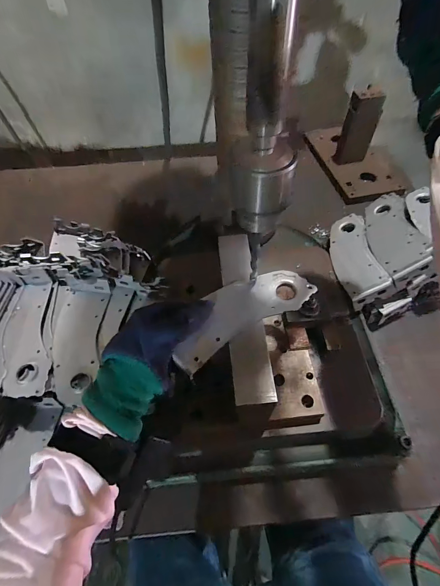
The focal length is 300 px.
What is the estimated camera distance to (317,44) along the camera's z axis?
0.947 meters

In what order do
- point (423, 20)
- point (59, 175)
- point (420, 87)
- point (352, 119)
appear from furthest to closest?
point (59, 175)
point (352, 119)
point (420, 87)
point (423, 20)

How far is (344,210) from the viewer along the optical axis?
2.229ft

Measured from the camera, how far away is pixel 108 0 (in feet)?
2.795

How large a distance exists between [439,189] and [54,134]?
50.51 inches

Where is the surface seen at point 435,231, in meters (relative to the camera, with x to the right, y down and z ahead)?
(0.158, -0.045, 0.216)

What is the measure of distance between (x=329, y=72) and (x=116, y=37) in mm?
704

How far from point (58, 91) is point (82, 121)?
4.31 inches

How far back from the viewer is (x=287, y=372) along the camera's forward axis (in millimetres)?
393

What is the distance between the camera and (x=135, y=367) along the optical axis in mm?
270

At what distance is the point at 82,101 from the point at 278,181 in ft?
3.762

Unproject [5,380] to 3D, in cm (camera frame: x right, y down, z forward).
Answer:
(-25.7, 10.5, 37.3)

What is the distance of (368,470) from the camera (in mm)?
387

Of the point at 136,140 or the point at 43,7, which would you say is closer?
the point at 43,7

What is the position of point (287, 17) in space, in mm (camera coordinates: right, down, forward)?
(34, -139, 149)

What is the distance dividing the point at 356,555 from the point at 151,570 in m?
0.330

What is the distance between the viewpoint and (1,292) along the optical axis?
425 mm

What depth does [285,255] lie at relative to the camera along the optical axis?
55.3 centimetres

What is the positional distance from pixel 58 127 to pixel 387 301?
121.7 centimetres

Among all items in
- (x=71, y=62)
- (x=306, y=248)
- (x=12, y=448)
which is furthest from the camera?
(x=71, y=62)

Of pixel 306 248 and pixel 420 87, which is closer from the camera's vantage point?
pixel 420 87

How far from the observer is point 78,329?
17.03 inches
